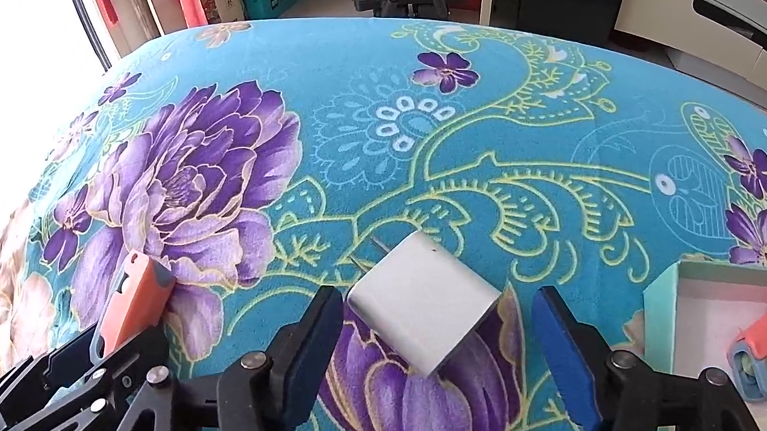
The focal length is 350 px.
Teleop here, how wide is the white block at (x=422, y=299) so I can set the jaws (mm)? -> 41 mm
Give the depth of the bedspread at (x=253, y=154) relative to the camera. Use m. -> 0.184 m
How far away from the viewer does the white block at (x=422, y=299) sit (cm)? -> 11.7 cm
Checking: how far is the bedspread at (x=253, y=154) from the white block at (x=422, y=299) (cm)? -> 13.8 cm
